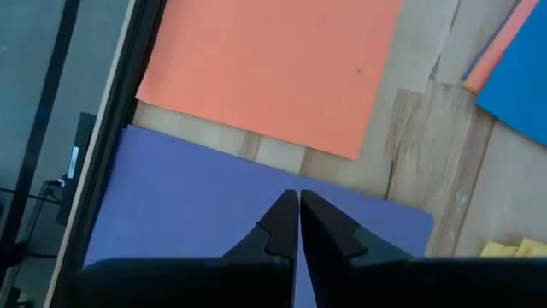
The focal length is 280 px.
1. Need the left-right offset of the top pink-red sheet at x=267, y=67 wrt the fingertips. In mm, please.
19 to the left
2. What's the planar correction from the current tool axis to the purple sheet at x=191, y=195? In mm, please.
95 to the left / 75 down
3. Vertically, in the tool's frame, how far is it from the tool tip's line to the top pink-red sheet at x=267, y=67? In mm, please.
45 up
